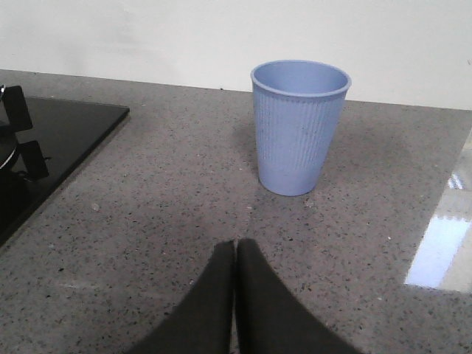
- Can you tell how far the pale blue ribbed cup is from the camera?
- 10.4 inches
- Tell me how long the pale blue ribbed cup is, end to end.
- 4.7 inches
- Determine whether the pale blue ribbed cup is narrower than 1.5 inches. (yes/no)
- No
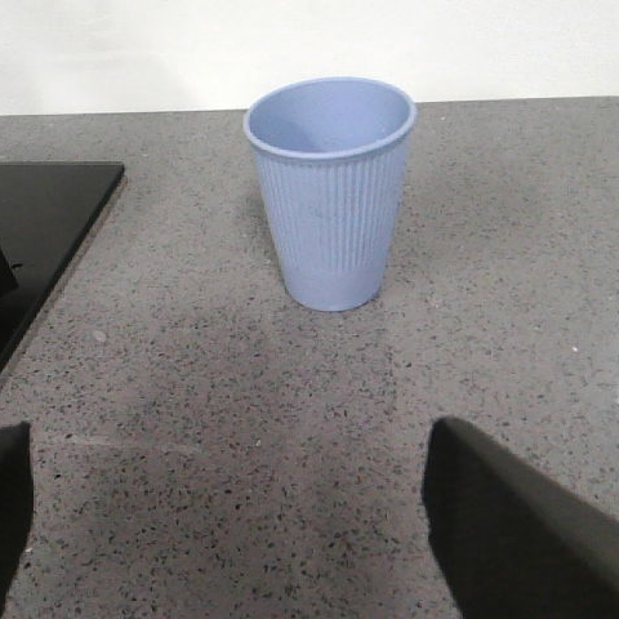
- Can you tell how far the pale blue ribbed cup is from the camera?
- 13.5 inches
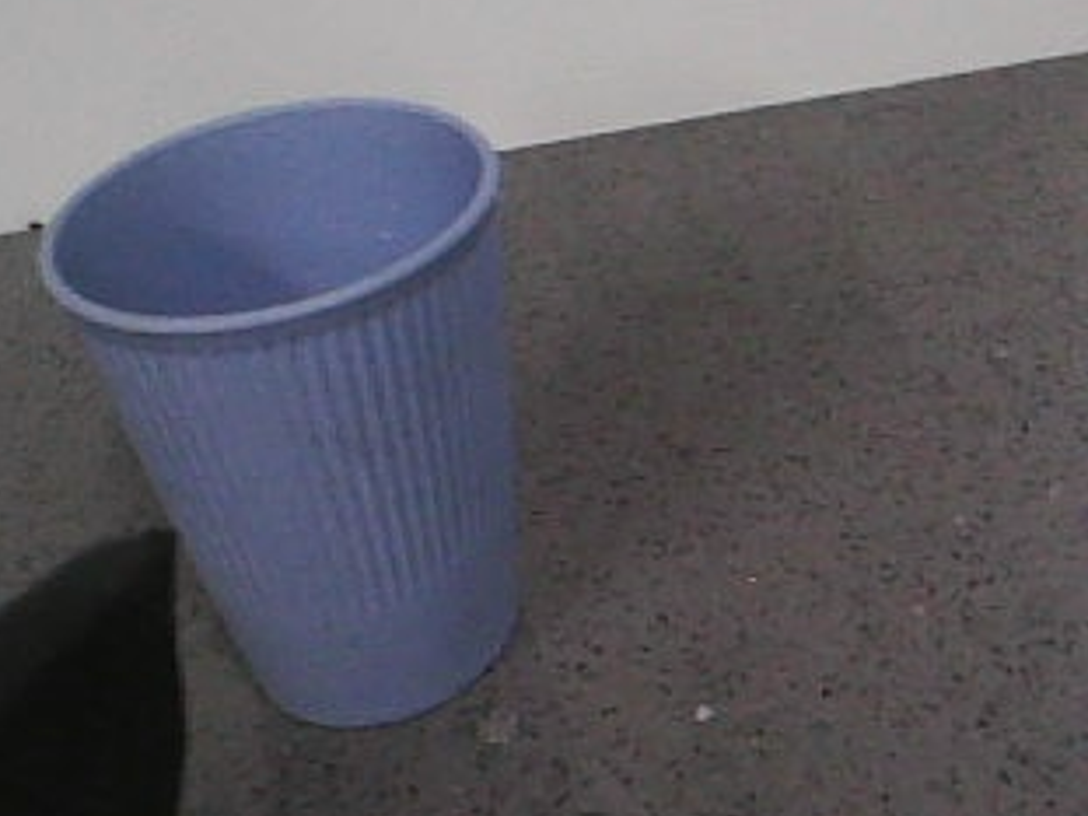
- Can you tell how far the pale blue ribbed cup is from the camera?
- 13.8 inches
